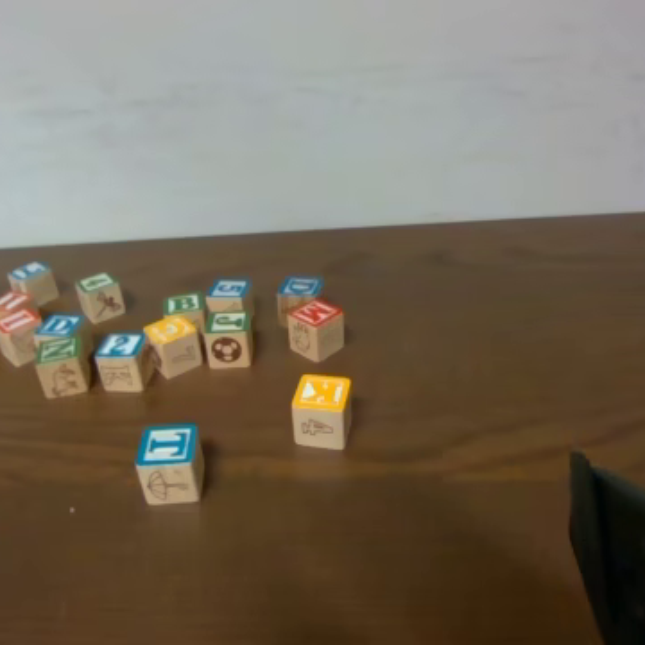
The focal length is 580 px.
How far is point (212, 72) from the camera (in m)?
0.545
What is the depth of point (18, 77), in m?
0.561
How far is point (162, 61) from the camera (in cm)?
54.4
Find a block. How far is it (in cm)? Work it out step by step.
Position in the image: (169, 459)
Opposite edges: (167, 425), (172, 502)
Apparent span = √((172 - 167)² + (502 - 425)²) = 77 px
Real span ≈ 4.1 cm
Depth = focal length · real span / apparent span = 580 · 4.1 / 77 = 30.9 cm
